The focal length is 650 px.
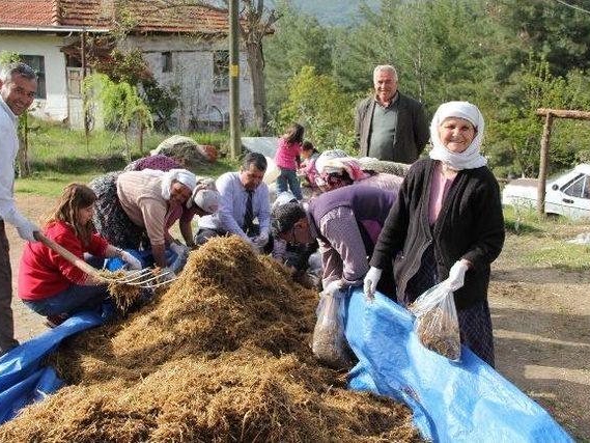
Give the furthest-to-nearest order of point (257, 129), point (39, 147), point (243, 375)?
1. point (257, 129)
2. point (39, 147)
3. point (243, 375)

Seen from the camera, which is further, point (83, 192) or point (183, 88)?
point (183, 88)

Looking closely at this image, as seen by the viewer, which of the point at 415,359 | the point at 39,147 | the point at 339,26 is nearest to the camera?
the point at 415,359

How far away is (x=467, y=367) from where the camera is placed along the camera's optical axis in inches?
107

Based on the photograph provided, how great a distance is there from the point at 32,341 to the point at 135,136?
39.5 ft

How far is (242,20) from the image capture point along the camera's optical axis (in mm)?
18655

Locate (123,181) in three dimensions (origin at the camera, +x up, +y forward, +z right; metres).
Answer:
(0.27, 4.41, -1.16)

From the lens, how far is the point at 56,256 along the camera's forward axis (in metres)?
3.65

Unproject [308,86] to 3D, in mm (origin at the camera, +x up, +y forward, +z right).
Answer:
(3849, 18529, 385)

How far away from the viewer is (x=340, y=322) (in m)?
3.57

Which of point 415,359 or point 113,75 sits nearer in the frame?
point 415,359

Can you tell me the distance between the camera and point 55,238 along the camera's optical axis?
3.66m

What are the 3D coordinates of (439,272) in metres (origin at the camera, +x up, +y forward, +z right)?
(-0.23, 2.97, 0.66)

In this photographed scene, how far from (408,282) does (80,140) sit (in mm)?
12234

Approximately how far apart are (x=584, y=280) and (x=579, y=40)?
78.7 feet

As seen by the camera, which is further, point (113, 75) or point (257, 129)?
point (257, 129)

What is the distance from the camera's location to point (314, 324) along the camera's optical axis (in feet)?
12.9

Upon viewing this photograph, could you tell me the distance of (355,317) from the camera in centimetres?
343

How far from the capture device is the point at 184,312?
353cm

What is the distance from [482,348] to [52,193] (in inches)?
298

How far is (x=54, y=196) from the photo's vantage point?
29.4 feet

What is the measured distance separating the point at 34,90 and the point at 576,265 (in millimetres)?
4910

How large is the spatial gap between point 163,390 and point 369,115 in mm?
3535
